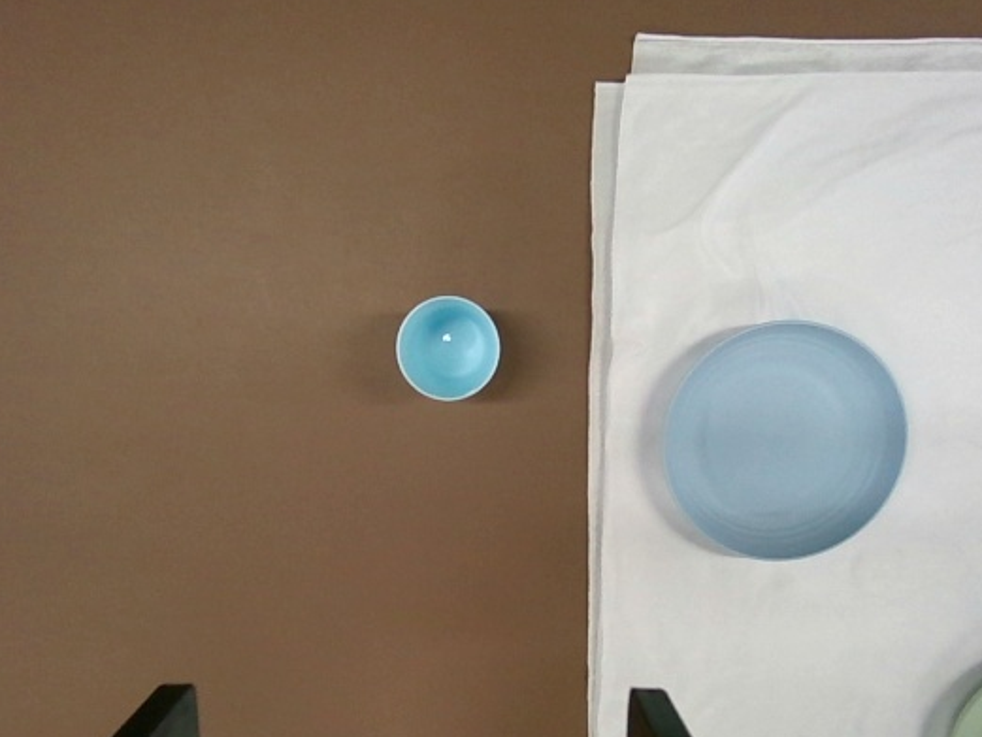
please estimate depth for the plate near x=785, y=423
(in centimetres) Digits only. 60.8
Test: the plate near x=785, y=423 width greater than 10cm? yes
